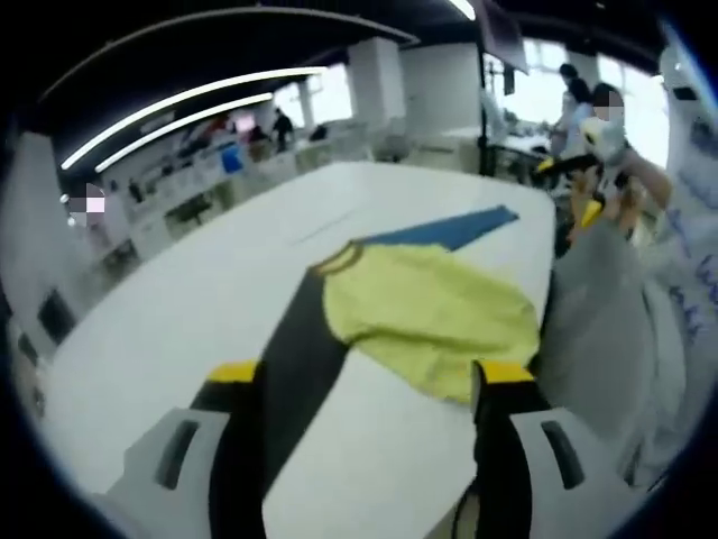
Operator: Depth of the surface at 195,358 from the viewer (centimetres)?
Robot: Roughly 32.1 centimetres.
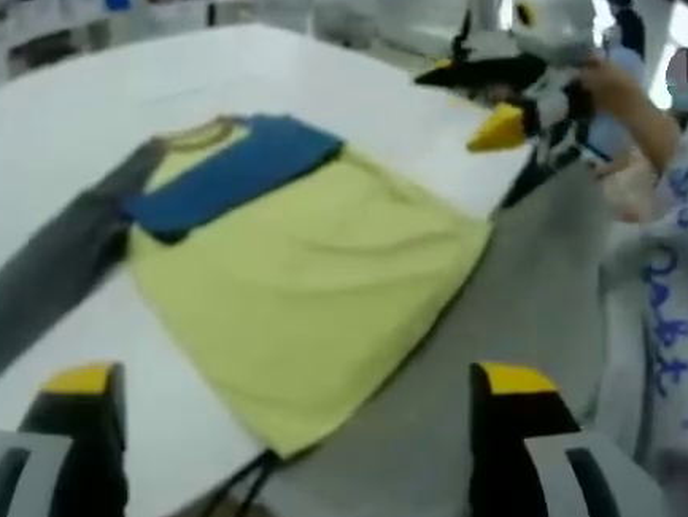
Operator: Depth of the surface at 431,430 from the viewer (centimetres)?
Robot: Roughly 23.8 centimetres.
